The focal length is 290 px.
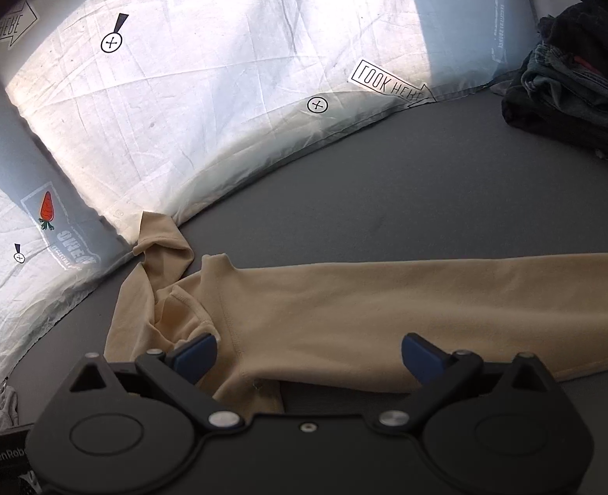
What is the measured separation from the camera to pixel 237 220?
0.355 metres

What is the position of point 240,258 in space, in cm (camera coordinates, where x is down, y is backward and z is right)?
(1.1, -30.4, -6.8)

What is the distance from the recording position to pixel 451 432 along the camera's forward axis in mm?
45

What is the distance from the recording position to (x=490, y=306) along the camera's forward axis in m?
0.164

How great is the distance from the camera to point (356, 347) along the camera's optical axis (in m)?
0.178

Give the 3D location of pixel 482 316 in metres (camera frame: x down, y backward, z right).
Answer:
(0.043, -0.158, 0.116)

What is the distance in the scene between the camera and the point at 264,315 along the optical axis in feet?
0.717

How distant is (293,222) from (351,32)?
0.948ft

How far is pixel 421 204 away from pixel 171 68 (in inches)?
12.82

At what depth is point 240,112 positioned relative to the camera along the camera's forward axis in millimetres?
363

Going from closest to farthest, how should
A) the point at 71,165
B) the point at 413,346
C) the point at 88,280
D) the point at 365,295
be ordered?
the point at 413,346, the point at 365,295, the point at 71,165, the point at 88,280

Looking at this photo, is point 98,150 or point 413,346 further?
point 98,150

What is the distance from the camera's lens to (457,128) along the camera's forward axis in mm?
319

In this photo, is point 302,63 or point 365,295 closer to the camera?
point 365,295

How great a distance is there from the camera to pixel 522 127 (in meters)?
0.272

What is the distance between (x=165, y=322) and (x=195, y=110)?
26.1 centimetres

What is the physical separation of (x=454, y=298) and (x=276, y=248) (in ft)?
0.578

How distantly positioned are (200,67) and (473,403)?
15.35 inches

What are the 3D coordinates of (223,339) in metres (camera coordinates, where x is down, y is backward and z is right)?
(0.069, -0.206, -0.061)

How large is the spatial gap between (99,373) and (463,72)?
1.818 ft

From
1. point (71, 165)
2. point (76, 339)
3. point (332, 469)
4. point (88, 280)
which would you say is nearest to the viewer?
point (332, 469)

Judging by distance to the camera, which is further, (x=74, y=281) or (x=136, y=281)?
(x=74, y=281)

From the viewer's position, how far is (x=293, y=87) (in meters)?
0.370
